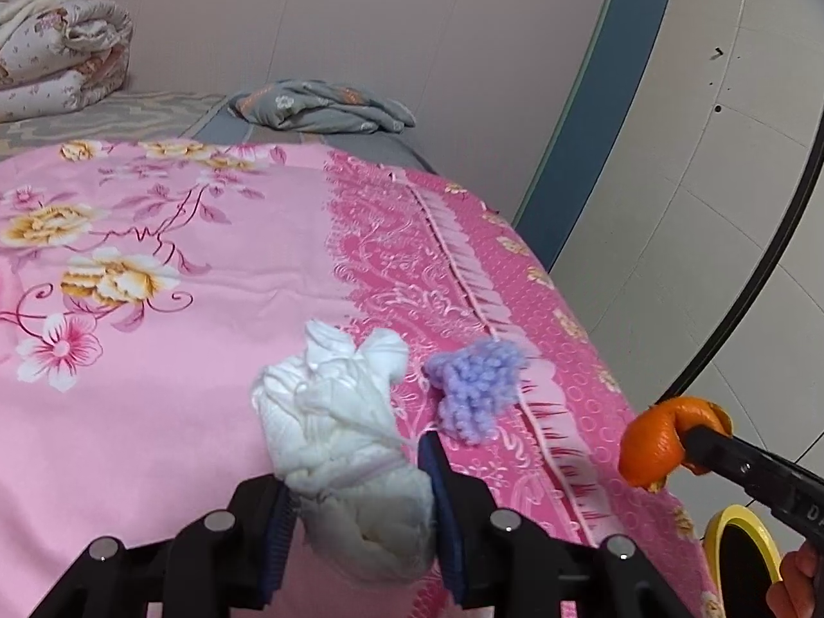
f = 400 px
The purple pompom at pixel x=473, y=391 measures 1.9 inches across.
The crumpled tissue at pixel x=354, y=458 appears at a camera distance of 3.6 inches.
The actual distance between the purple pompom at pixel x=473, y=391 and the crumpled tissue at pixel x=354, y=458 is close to 5.5 inches.
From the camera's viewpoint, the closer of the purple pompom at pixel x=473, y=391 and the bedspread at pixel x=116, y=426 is the bedspread.
